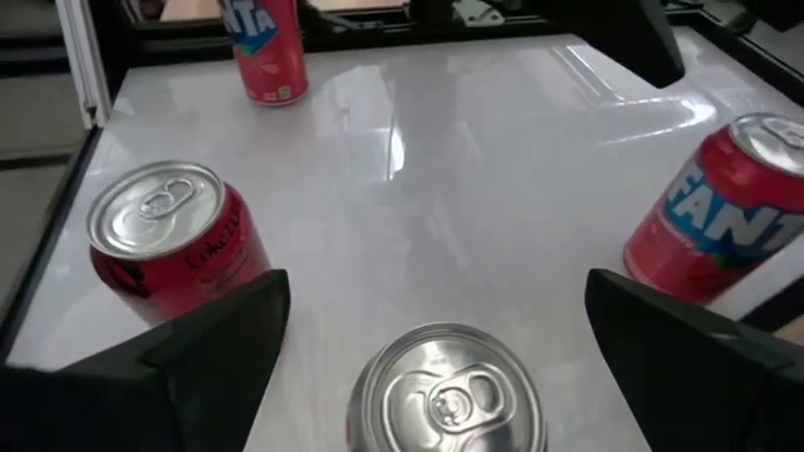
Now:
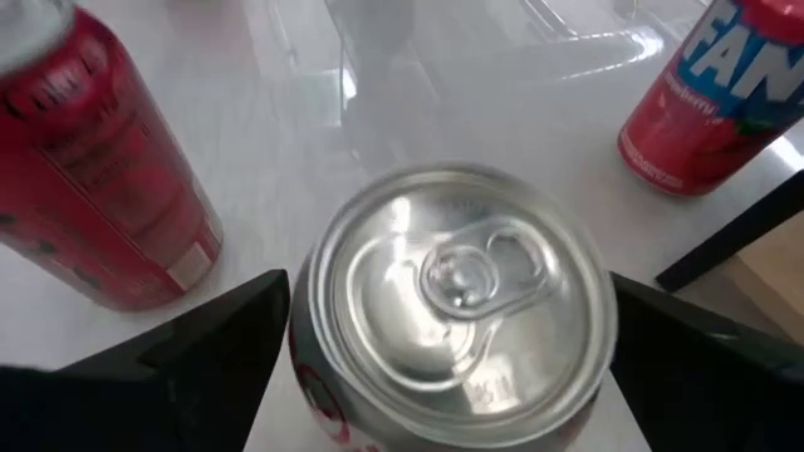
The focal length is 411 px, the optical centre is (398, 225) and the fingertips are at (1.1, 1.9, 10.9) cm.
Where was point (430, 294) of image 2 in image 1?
[432, 415]
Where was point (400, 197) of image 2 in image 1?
[421, 343]
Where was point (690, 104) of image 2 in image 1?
[675, 237]
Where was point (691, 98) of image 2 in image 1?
[675, 233]
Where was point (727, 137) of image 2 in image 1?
[710, 267]
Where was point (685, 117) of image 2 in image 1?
[672, 246]
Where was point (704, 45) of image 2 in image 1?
[682, 193]
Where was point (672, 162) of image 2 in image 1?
[666, 281]
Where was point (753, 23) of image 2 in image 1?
[714, 186]
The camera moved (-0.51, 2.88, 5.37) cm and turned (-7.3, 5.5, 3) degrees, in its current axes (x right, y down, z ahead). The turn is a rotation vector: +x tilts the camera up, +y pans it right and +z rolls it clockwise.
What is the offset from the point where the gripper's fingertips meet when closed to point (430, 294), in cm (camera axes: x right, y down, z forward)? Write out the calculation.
Match in image 1: (432, 415)
Lens distortion: small
Without the rotation = (432, 415) rotated by (7.3, -5.5, -3) degrees = (400, 353)
Shift in y = 353 - 294 = 59 px
Pixels from centre = 353 - 225 = 128 px
Depth = (focal length · move down - pixels from centre · move ahead) / shift = (411 · 2.88 - 128 · 5.37) / 59 = (1183.68 - 687.36) / 59 = 496.32 / 59 = 8.4 cm
Right of the camera = (x - centre x) · depth / focal length = (430 - 398) · 8.4 / 411 = 0.7 cm
Down from the camera = (y - centre y) · depth / focal length = (294 - 225) · 8.4 / 411 = 1.4 cm
Offset = (right, down, depth) - fingertips = (0.7, 1.4, 8.4) - (1.1, 1.9, 10.9) = (-0.4, -0.5, -2.5) cm
Would the fingertips close on that exact spot? maybe
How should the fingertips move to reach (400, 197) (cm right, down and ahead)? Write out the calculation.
Match in image 1: (421, 343)
Lens distortion: small
Without the rotation = (421, 343) rotated by (7.3, -5.5, -3) degrees = (386, 288)
Shift in y = 288 - 197 = 91 px
Pixels from centre = 288 - 225 = 63 px
Depth = (focal length · move down - pixels from centre · move ahead) / shift = (411 · 2.88 - 63 · 5.37) / 91 = (1183.68 - 338.31) / 91 = 845.37 / 91 = 9.3 cm
Right of the camera = (x - centre x) · depth / focal length = (400 - 398) · 9.3 / 411 = 0.0 cm
Down from the camera = (y - centre y) · depth / focal length = (197 - 225) · 9.3 / 411 = -0.6 cm
Offset = (right, down, depth) - fingertips = (0.0, -0.6, 9.3) - (1.1, 1.9, 10.9) = (-1.1, -2.5, -1.6) cm
Would the fingertips close on that exact spot? no
